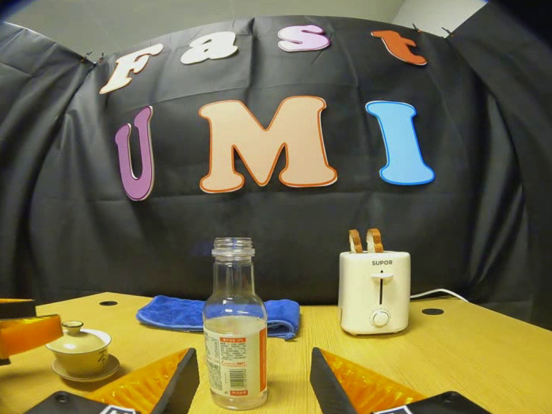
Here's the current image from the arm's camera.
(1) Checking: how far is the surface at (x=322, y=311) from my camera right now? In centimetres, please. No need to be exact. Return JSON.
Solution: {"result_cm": 55}
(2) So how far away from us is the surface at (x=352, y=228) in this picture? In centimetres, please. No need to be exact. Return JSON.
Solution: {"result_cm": 61}
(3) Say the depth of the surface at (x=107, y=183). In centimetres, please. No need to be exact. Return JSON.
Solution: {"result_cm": 76}
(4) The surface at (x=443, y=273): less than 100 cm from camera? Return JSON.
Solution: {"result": true}
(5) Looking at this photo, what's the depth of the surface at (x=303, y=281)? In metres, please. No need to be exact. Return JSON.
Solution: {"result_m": 0.62}
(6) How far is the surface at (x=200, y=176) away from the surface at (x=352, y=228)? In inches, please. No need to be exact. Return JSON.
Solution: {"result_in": 17}
